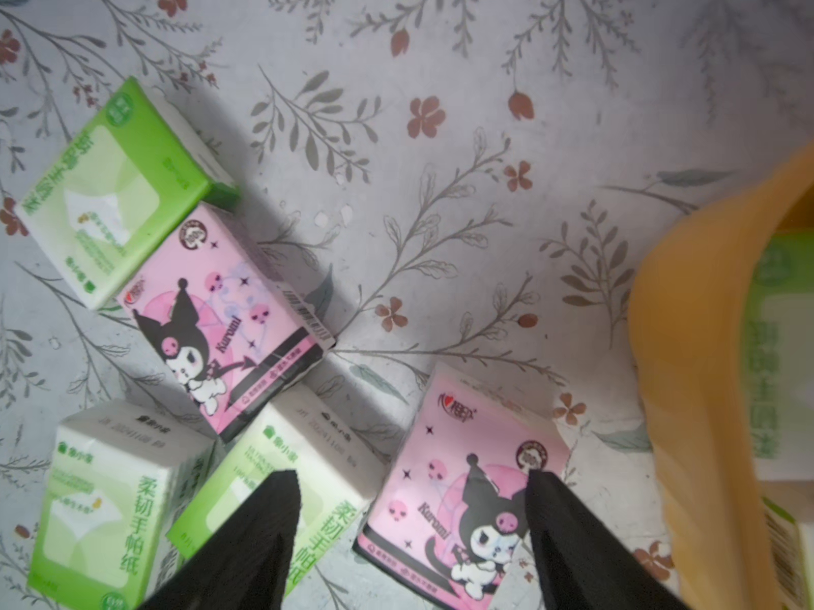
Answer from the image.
### By how much should the gripper move forward to bring its tips level with the pink packet at <460, 490>? I need it in cm. Answer in JSON.
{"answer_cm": 2.0}

### How does the arm need to move the fingertips, in the gripper frame, to reach the cloth at <456, 159>? I need it in cm. Answer in JSON. Positive means right and down and forward.
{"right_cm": 1.8, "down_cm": -7.3, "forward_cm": 9.2}

### Gripper aimed at the pink packet at <460, 490>, within 2 centimetres? Answer in JSON.
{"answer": false}

